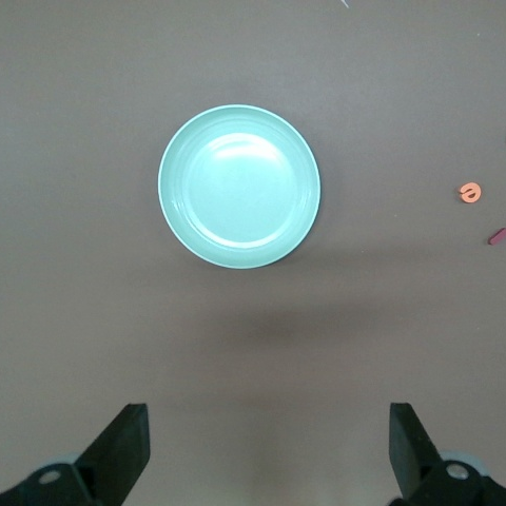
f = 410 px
- I'd like the distance from the camera to the plate near <240, 185>. Give it in cm. Roughly is fine.
- about 51 cm
- Left or right: which way must the jaws travel to line up with the plate near <240, 185>?
- left
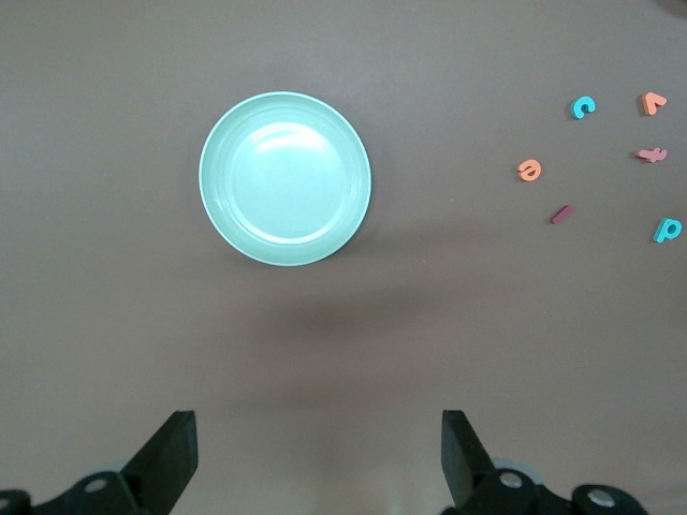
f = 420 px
- I'd like the distance from the camera to the plate near <284, 176>. Give it in cm. Roughly is fine.
- about 49 cm
- Left or right: which way must the jaws travel to line up with the plate near <284, 176>?
- left
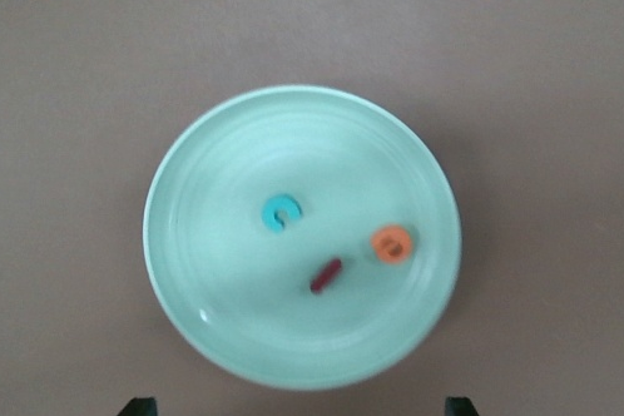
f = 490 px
- I'd like the distance from the camera to the plate near <236, 257>. Give it in cm. Roughly is fine.
- about 32 cm
- Left or right: which way must the jaws travel to line up with the plate near <236, 257>?
- left
